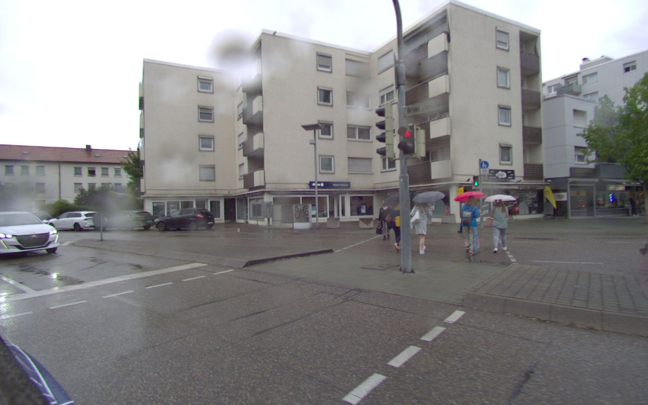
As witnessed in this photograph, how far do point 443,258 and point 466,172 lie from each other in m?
16.1

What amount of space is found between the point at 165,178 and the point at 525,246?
1145 inches

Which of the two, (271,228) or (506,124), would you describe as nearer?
(271,228)

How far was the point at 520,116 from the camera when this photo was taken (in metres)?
26.7

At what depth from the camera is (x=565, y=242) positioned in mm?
12335

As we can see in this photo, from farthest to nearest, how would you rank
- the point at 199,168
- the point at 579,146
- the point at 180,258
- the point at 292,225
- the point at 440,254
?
the point at 199,168
the point at 579,146
the point at 292,225
the point at 440,254
the point at 180,258

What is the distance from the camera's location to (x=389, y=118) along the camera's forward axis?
7091mm

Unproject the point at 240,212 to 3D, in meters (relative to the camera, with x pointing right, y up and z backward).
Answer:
(-8.22, -0.89, -34.32)

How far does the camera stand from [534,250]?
10.5 meters

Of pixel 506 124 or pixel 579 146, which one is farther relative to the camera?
pixel 579 146

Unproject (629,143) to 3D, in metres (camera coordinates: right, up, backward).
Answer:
(17.96, 3.41, -21.10)

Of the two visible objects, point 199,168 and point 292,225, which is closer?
point 292,225

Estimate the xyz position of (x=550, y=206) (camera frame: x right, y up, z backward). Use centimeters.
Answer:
(1737, -25, -2747)

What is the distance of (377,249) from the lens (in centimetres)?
1160

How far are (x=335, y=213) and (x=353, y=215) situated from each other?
3441mm

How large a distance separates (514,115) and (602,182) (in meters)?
10.1

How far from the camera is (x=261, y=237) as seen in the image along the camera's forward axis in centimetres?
1788

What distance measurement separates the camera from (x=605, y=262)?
845 centimetres

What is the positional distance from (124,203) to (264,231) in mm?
29893

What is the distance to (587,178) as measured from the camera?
2799 cm

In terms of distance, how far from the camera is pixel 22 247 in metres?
10.8

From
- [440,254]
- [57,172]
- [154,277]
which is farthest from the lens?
[57,172]

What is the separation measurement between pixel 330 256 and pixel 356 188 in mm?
20821
